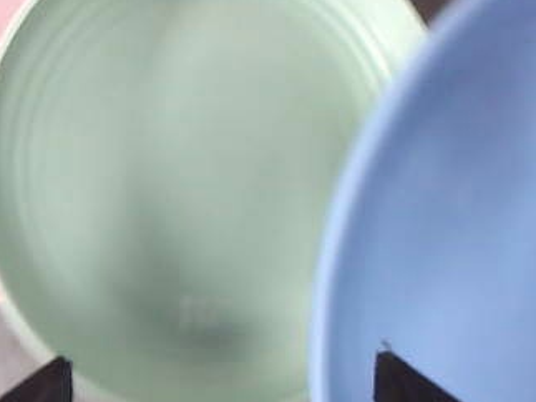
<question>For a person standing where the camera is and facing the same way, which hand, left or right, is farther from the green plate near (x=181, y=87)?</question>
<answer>right</answer>
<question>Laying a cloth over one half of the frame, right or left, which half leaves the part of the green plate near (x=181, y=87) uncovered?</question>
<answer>right</answer>
